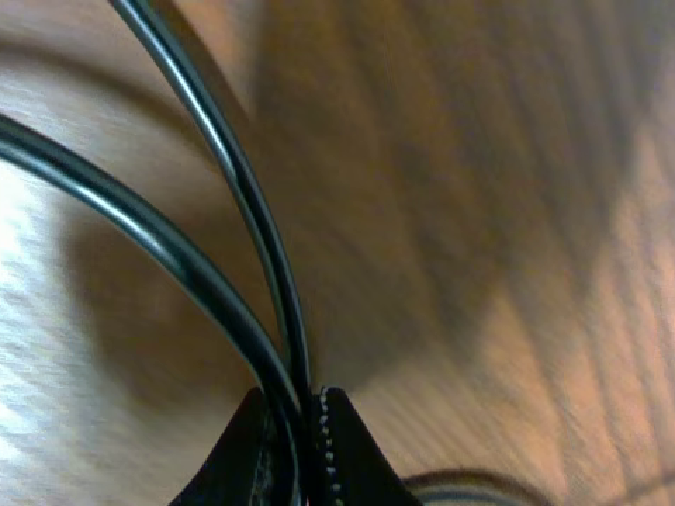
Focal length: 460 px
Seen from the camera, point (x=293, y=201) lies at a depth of 8.6 cm.
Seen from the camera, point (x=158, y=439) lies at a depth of 9.2 cm.
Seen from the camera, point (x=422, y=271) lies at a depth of 10.3 cm.
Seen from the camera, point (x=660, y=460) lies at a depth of 16.8 cm.
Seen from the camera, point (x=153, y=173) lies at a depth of 7.4 cm.
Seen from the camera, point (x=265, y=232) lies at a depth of 8.4 cm.
